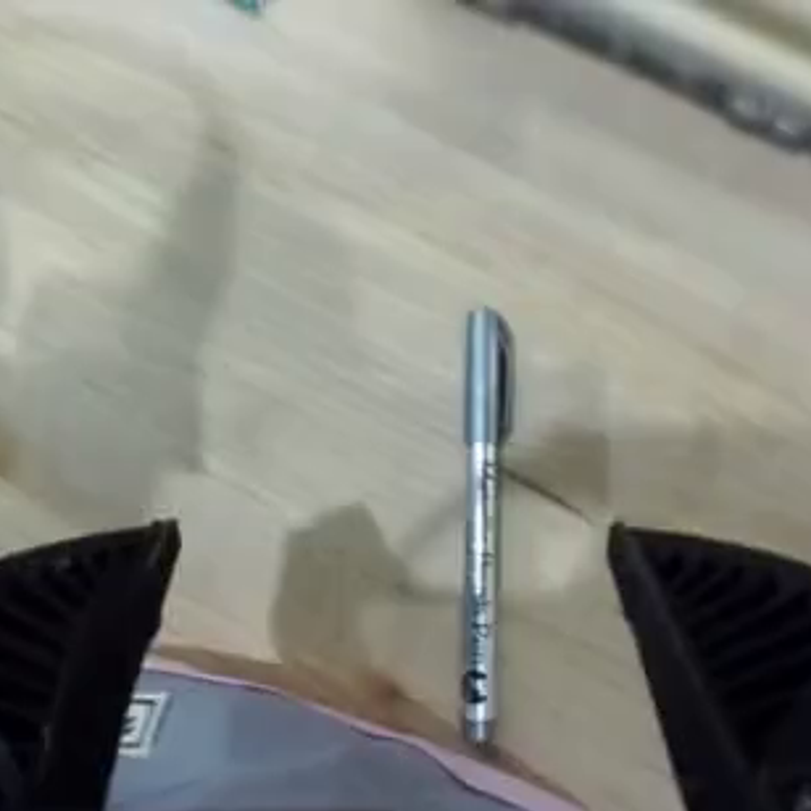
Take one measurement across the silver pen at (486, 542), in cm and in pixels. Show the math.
Actual span ≈ 14.2 cm
Endpoints: (484, 743), (489, 309)
Span in the image = √((489 − 484)² + (743 − 309)²) = 434 px
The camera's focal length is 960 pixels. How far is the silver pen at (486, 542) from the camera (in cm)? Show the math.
Distance = focal length × actual span / span in the image = 960 × 14.2 / 434 = 31.4 cm
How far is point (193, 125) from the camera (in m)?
0.354
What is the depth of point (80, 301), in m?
0.356
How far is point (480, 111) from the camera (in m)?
0.335
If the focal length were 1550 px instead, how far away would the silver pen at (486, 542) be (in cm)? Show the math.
Distance = focal length × actual span / span in the image = 1550 × 14.2 / 434 = 50.7 cm
